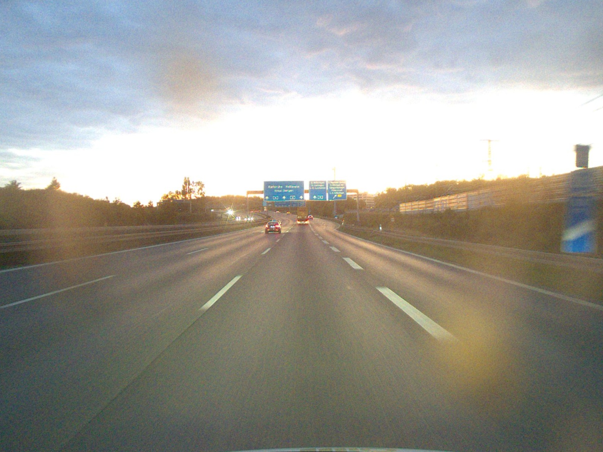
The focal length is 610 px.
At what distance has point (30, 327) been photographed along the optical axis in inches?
343

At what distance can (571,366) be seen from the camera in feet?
21.3

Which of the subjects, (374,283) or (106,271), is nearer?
(374,283)

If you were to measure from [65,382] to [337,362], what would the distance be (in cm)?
276

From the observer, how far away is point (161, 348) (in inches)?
291

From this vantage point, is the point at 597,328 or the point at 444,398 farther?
the point at 597,328

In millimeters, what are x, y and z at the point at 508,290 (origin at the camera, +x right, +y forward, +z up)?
(4657, 13587, -1397)

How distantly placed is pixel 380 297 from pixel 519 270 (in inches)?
312

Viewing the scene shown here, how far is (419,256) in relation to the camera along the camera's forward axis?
88.7 feet

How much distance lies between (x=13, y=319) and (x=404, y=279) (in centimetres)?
986

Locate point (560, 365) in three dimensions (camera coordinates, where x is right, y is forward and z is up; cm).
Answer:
(279, 648, -143)

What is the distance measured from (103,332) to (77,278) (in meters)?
8.05

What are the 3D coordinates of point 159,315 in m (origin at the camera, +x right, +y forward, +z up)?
(-2.30, 9.91, -1.37)

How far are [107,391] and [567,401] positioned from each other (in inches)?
158

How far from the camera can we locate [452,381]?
579 centimetres

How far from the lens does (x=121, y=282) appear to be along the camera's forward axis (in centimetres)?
1511

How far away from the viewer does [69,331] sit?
845 cm

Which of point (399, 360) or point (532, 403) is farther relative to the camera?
point (399, 360)

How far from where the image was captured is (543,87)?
1603 centimetres

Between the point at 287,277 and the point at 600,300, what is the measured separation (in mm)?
7749

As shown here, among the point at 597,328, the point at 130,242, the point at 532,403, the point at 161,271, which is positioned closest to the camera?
the point at 532,403

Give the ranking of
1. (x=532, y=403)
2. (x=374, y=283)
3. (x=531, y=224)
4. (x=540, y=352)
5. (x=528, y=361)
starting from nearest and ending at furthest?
(x=532, y=403)
(x=528, y=361)
(x=540, y=352)
(x=374, y=283)
(x=531, y=224)

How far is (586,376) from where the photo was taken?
19.7ft
